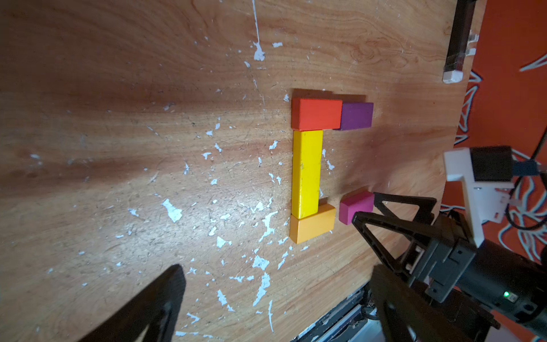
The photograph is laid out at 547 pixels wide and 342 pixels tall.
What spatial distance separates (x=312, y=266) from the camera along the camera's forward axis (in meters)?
0.265

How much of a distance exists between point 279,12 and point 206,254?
0.209m

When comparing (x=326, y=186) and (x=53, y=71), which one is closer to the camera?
(x=53, y=71)

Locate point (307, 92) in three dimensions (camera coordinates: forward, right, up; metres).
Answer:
(0.198, 0.032, 0.071)

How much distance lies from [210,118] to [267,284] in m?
0.186

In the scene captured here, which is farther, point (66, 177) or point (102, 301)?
point (102, 301)

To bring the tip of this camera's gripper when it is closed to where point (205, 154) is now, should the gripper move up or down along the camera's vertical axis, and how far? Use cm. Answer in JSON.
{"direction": "up", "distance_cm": 6.0}

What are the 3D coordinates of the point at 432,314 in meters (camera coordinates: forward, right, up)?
(0.064, 0.053, -0.047)

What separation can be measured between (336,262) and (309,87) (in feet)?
0.804

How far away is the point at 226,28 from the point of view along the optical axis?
145 mm

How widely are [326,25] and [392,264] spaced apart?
25.2 cm

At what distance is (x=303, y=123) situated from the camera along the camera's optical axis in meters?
0.186

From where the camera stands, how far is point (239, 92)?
160 mm

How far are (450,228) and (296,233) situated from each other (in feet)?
0.525

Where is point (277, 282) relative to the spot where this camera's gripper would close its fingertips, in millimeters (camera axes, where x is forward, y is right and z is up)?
(139, 2, -83)

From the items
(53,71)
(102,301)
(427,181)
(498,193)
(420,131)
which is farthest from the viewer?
(427,181)

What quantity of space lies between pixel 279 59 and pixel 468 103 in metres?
0.611

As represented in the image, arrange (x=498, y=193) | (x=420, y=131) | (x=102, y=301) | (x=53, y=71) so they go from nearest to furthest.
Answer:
(x=53, y=71), (x=102, y=301), (x=498, y=193), (x=420, y=131)

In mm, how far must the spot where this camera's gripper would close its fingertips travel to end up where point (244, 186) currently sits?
96

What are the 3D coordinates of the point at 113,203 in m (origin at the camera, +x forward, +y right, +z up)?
(0.129, -0.110, -0.024)

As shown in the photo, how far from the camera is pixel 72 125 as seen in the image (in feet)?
0.364

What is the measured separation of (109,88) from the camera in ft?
0.382

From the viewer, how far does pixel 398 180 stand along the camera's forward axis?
1.155 feet

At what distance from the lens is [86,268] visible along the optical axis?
0.129 m

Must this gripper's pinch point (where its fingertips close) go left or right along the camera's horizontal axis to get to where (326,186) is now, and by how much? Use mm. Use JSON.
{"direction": "right", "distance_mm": 64}

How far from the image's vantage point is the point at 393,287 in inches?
3.05

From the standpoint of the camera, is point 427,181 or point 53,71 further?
point 427,181
